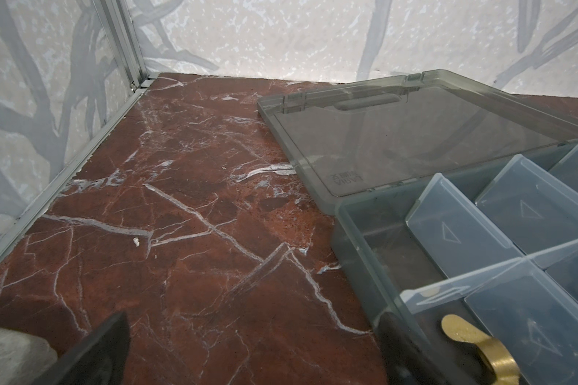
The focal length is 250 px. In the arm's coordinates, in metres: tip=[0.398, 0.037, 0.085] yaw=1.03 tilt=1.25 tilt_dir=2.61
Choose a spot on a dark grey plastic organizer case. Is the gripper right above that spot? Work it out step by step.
Dark grey plastic organizer case: pixel (481, 196)
Spot straight below the gripper: (256, 374)
Error right in the picture ≈ 0.197 m
Error up in the picture ≈ 0.115 m
Picture right, in the arm's axes = (cos(yaw), sin(yaw)) = (cos(1.03), sin(1.03)) = (0.515, 0.857)
Picture up, in the arm's axes = (-sin(yaw), cos(yaw)) = (-0.857, 0.515)
Move = error right × picture right + error up × picture up = 0.197 × (0.515, 0.857) + 0.115 × (-0.857, 0.515) = (0.003, 0.228) m
Target = tip + move = (0.398, 0.037) + (0.003, 0.228) = (0.401, 0.265) m
Length of the move = √(0.003² + 0.228²) = 0.228 m
Lined up (within 0.02 m)? 0.228 ≥ 0.02, so no
